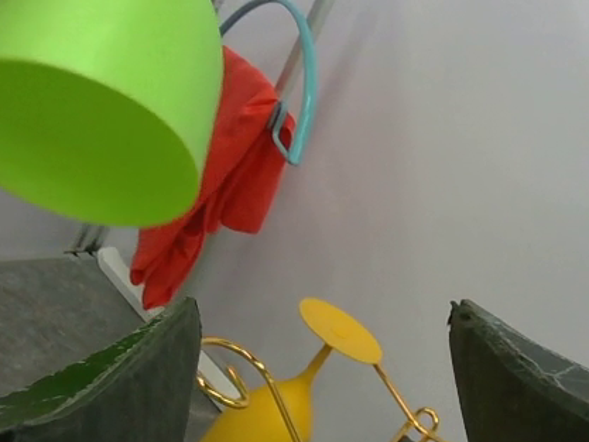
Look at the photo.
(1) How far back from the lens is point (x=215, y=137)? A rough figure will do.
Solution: 52 cm, roughly.
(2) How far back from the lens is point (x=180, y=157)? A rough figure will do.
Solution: 18 cm, roughly.
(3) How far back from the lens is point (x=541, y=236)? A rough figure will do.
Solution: 58 cm, roughly.
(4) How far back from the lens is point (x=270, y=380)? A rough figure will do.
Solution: 32 cm, roughly.
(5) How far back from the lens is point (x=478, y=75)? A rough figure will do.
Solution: 62 cm, roughly.
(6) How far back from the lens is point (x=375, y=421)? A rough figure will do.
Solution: 67 cm, roughly.
